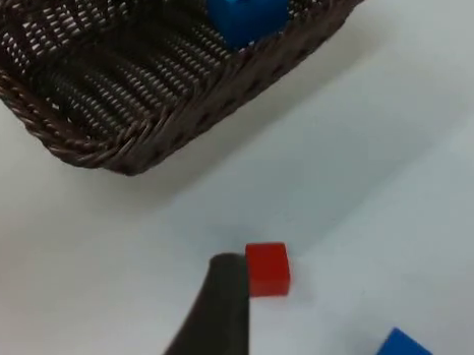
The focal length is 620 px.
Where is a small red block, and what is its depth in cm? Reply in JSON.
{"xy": [268, 268], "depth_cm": 42.2}
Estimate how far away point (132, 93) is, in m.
0.548
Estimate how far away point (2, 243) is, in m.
0.471
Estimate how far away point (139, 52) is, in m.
0.579
